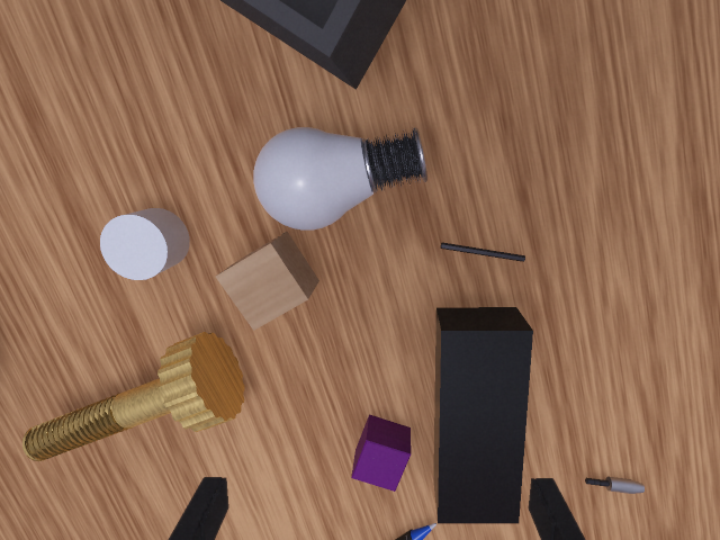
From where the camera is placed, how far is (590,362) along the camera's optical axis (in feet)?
0.834

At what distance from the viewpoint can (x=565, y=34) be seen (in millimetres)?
213

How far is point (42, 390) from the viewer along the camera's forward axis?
0.946ft

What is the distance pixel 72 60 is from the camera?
0.237m

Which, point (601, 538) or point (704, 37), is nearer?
point (704, 37)

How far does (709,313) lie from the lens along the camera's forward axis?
241mm

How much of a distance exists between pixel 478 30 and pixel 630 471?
0.266 meters

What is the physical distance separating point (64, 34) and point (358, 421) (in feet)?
0.823

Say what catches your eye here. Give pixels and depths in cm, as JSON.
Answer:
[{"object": "bulb", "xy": [330, 173], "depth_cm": 19.8}, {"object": "bolt", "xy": [186, 387], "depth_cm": 22.7}, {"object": "block", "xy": [480, 413], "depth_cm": 23.1}, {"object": "plug", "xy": [618, 485], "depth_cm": 26.5}, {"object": "cylinder", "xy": [144, 243], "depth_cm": 23.2}, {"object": "cube", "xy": [269, 281], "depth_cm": 22.4}]

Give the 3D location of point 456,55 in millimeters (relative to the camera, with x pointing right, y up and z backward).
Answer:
(47, 103, -220)

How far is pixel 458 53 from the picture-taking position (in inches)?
8.63

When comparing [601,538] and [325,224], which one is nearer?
[325,224]

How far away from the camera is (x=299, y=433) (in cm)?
28.2

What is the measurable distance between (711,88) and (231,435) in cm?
32.0

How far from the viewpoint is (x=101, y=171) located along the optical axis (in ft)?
0.821

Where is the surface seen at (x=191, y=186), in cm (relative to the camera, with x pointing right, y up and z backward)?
(-8.7, 4.4, -24.8)
